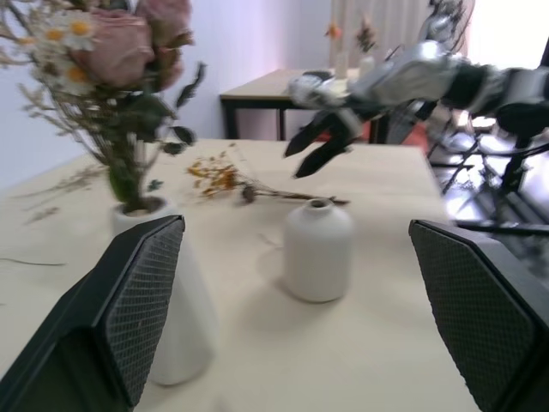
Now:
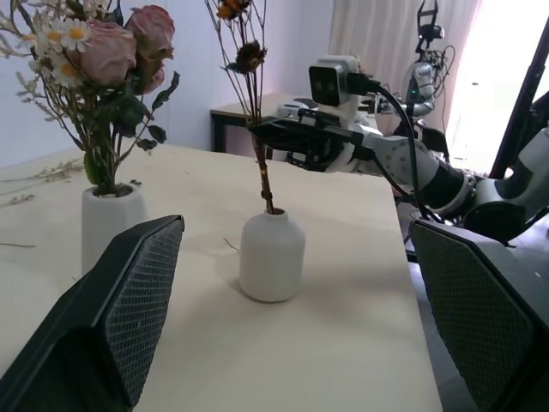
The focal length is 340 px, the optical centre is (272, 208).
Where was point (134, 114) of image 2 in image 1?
[156, 116]
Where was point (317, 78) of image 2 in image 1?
moved
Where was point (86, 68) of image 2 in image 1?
[96, 69]
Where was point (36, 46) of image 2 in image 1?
[36, 51]
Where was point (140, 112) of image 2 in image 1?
[162, 113]
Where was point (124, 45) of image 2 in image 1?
[138, 36]
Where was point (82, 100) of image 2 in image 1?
[96, 107]
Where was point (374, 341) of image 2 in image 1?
hidden
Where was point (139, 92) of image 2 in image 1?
[157, 89]
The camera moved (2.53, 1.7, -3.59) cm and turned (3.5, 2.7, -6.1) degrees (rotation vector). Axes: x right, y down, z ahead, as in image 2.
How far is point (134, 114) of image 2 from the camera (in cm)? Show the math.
Match in image 1: (156, 116)
Lens distortion: small
Without the rotation = (156, 116) rotated by (-3.5, -2.7, 6.1) degrees = (149, 124)
Disparity in x = 149 - 134 = 15 px
Pixels from centre = 149 - 272 = -123 px
Depth = (focal length * move right - pixels from centre * move ahead) / disparity = (340 * 2.53 - (-123) * (-3.59)) / 15 = (860.2 - 441.57) / 15 = 418.63 / 15 = 27.9 cm
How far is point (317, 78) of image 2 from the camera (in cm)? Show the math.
Match in image 1: it moved, so can't triangulate
Depth by eye ~ 36.1 cm
